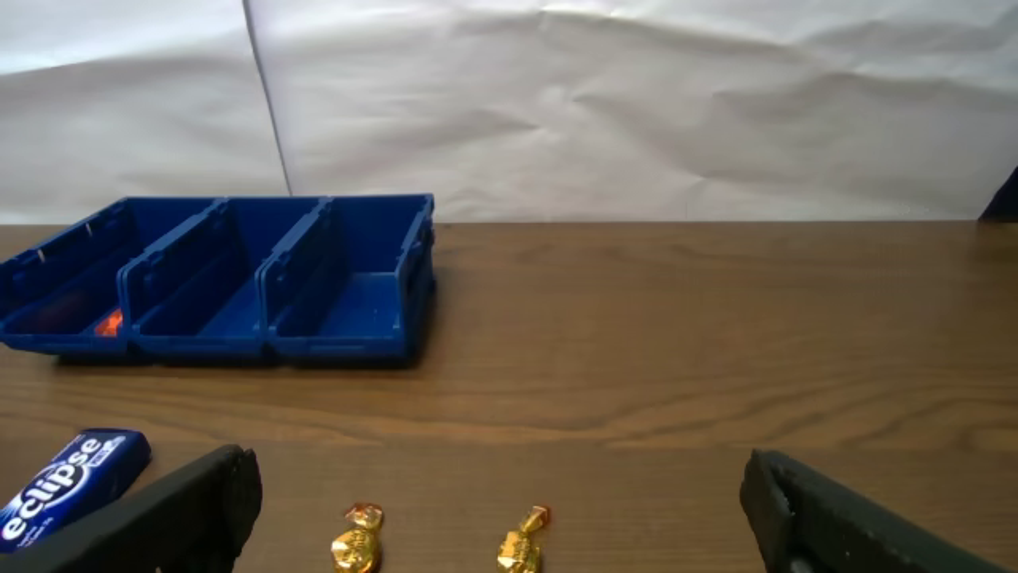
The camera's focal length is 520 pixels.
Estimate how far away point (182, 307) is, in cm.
39.5
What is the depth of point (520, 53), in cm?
49.3
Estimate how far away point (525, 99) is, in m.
0.516
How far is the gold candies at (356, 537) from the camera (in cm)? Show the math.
Physical span ≈ 2.2 cm
Endpoints: (336, 536), (379, 539)
Span in pixels = √((379 − 336)² + (539 − 536)²) = 43 px
Distance = focal length × physical span / span in pixels = 520 × 2.2 / 43 = 26.6 cm
